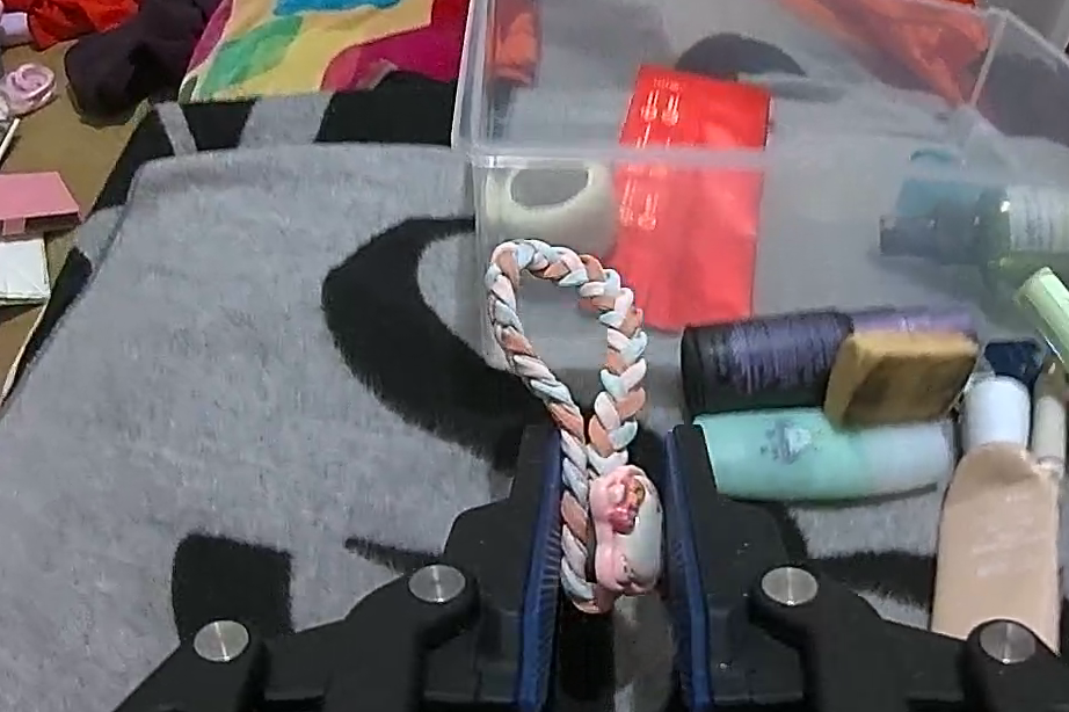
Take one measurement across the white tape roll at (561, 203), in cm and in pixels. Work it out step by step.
True size ≈ 3.0 cm
Edges: (485, 193), (616, 213)
Apparent size = √((616 - 485)² + (213 - 193)²) = 133 px
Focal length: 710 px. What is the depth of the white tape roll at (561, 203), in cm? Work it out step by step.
Distance from the camera = focal length · true size / apparent size = 710 · 3.0 / 133 = 16.0 cm
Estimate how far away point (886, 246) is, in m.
0.181
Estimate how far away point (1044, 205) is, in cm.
17.8
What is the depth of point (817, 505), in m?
0.170
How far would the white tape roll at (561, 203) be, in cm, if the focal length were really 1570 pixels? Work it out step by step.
Distance from the camera = focal length · true size / apparent size = 1570 · 3.0 / 133 = 35.4 cm
